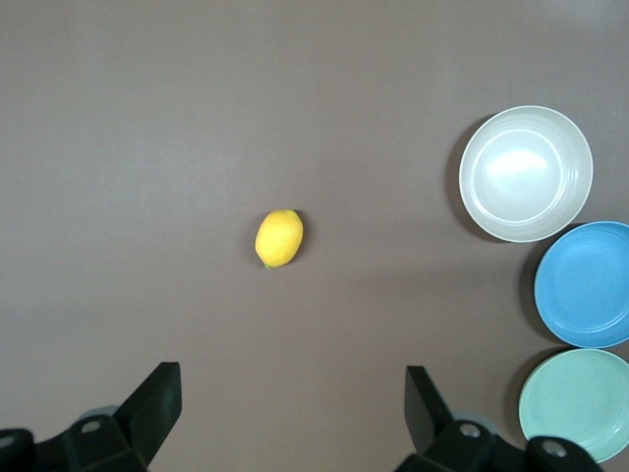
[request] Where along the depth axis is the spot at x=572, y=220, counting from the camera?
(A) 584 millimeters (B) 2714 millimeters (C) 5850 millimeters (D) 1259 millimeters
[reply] A
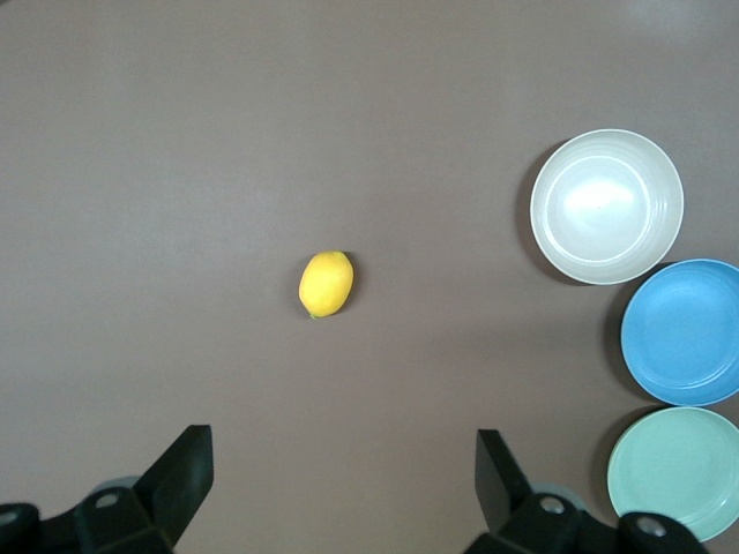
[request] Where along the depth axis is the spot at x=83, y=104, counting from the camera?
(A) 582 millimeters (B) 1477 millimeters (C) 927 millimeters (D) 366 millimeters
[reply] A
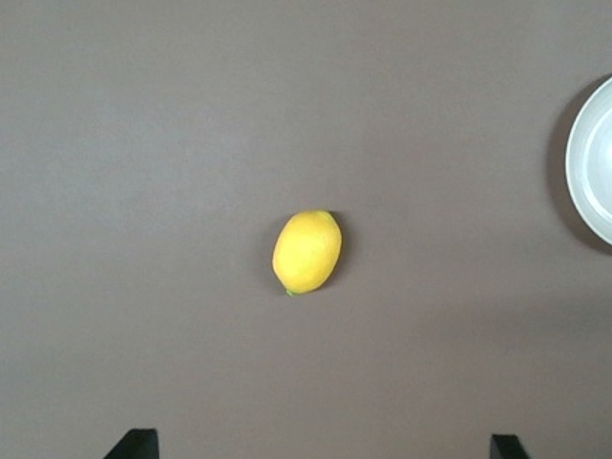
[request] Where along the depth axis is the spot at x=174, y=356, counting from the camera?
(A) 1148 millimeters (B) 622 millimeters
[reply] B
